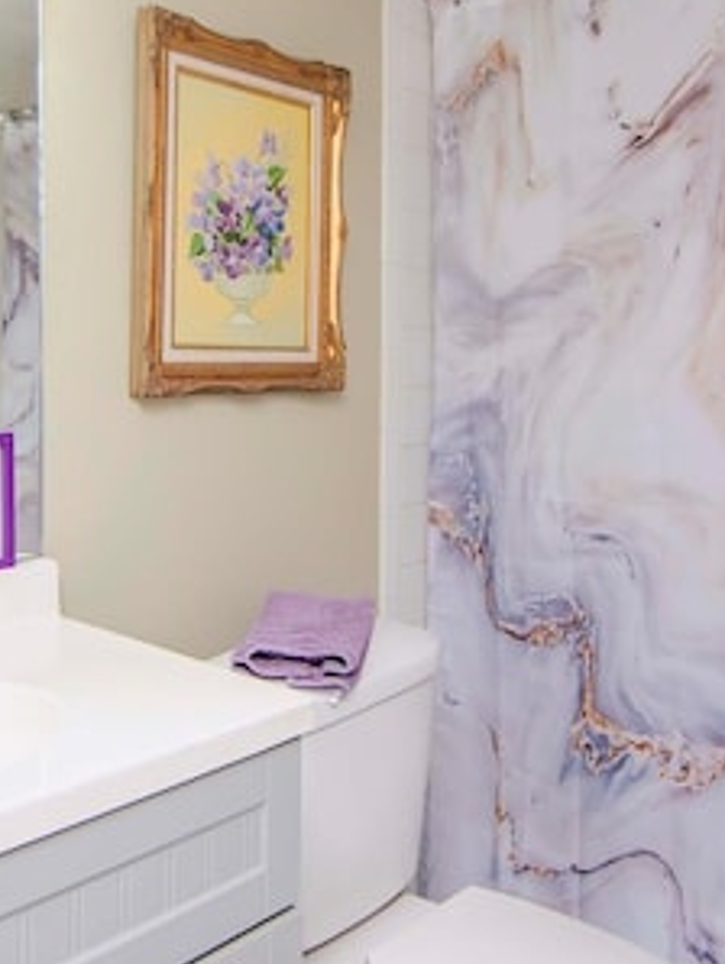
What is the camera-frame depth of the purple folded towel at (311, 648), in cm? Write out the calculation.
Edge pixels: (233, 650), (368, 650)
Physical size parallel to the image plane ≈ 20.2 cm
Apparent size = 368 - 233 = 135 px
Focal length ≈ 980 px
Distance from the camera = focal length * physical size / apparent size = 980 * 20.2 / 135 = 146.6 cm
